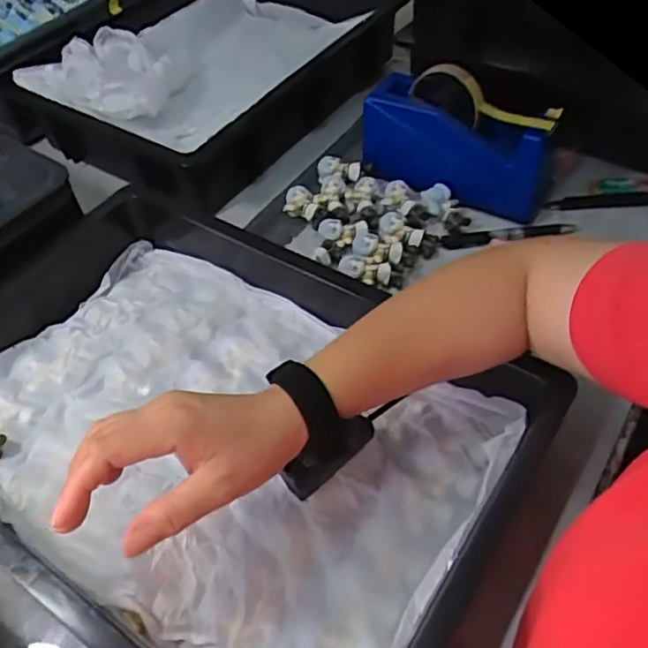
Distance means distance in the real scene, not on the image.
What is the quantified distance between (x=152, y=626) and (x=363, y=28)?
0.591m

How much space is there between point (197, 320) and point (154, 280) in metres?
0.066

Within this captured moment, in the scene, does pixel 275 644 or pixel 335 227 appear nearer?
pixel 275 644

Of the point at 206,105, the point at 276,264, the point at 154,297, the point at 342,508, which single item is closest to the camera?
the point at 342,508

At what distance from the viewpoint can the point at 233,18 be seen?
0.733 m

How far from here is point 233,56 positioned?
2.434 feet

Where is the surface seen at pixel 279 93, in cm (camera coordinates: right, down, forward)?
(-4.4, -23.0, 62.3)

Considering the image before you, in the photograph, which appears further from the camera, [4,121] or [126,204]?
[4,121]

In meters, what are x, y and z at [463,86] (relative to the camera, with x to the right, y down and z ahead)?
(0.113, -0.192, 0.506)

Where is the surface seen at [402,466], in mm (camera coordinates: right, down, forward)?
(57, 103, 453)

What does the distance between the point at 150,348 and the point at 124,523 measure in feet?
0.509

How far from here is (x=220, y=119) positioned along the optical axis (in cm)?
70.9

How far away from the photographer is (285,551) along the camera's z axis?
42.4 cm

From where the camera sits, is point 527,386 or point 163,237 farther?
point 163,237

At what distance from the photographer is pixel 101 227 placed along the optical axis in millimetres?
590

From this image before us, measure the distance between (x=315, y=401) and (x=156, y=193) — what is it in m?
0.303

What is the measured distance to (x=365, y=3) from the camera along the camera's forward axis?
644 millimetres

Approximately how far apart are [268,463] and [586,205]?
15.98 inches

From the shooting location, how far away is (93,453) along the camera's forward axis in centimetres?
31.9

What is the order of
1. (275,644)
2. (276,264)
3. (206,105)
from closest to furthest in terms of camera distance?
(275,644)
(276,264)
(206,105)

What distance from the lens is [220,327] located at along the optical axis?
54.6 cm

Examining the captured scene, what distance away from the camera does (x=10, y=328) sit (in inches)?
21.39
